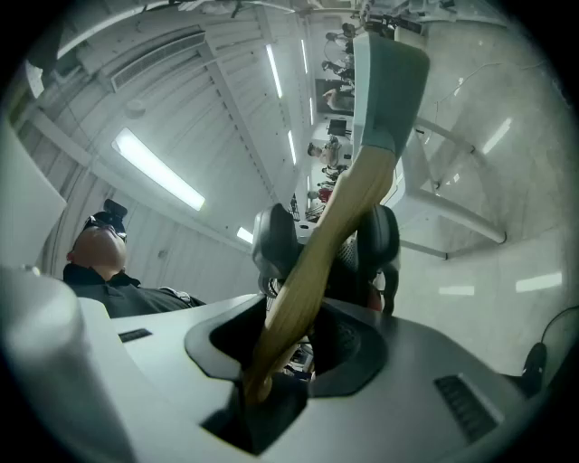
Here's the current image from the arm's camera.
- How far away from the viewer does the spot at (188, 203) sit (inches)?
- Approx. 54.7 inches
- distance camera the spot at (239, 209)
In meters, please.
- Approx. 3.037 meters
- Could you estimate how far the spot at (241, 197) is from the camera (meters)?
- Approx. 2.999 meters
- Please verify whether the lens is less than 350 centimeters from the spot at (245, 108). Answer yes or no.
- Yes
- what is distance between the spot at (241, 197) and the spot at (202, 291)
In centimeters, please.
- Approx. 220.7 centimeters
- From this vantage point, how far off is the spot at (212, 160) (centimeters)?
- Approx. 195.1 centimeters
